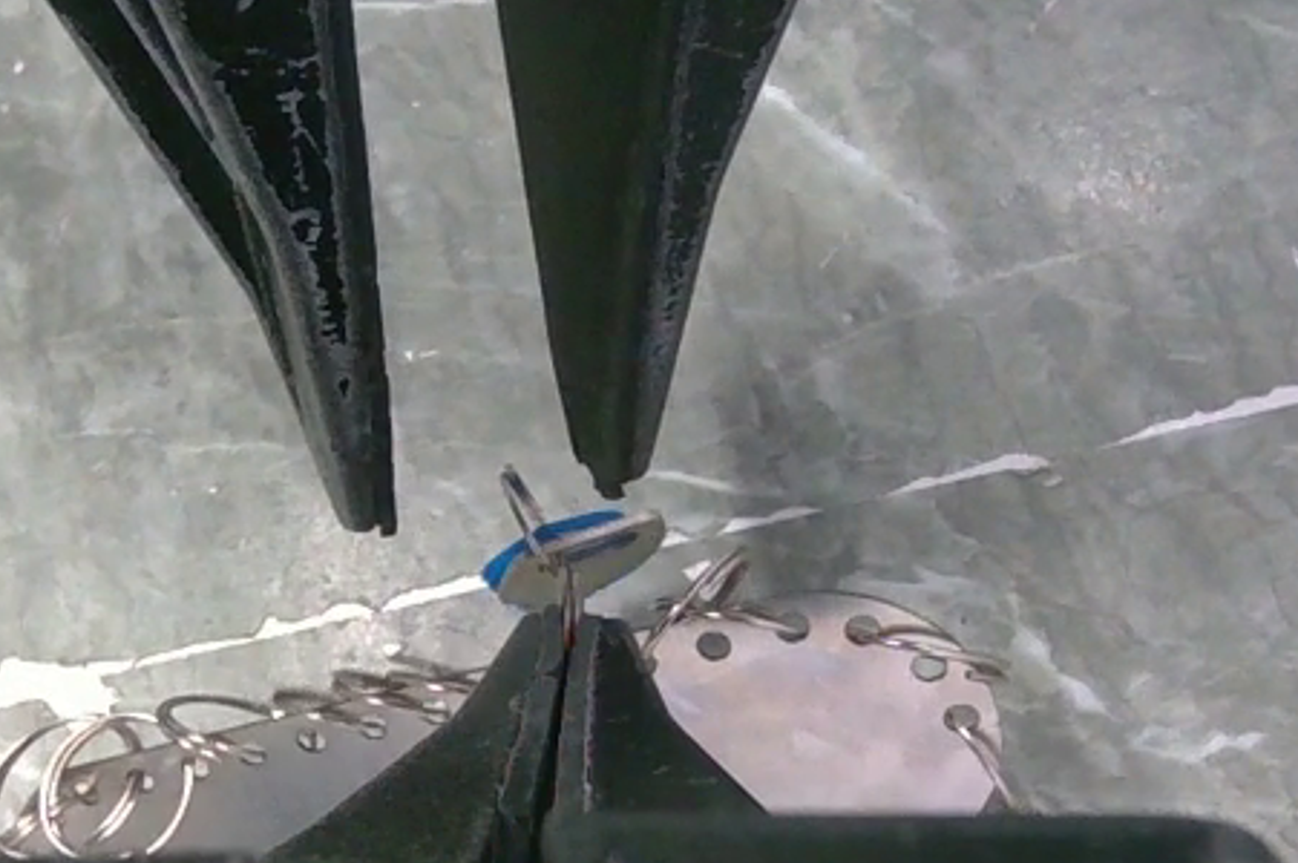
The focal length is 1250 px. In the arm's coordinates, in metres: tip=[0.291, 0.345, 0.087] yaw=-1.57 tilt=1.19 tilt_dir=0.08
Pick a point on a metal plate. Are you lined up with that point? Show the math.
Metal plate: at (813, 711)
Where the gripper would land if it went straight down: (683, 728)
Error right in the image ~ 0.022 m
Error up in the image ~ 0.002 m
Image right, in the arm's axes = (cos(yaw), sin(yaw)) = (cos(-1.57), sin(-1.57)) = (0.001, -1.000)
Image up, in the arm's axes = (-sin(yaw), cos(yaw)) = (1.000, 0.001)
Move = error right * image right + error up * image up = 0.022 * (0.001, -1.000) + 0.002 * (1.000, 0.001) = (0.002, -0.022) m
Goal = tip + move = (0.291, 0.345) + (0.002, -0.022) = (0.293, 0.323) m
Length of the move = sqrt(0.002**2 + (-0.022)**2) = 0.022 m
Lined up (within 0.02 m)? 0.022 >= 0.02, so no
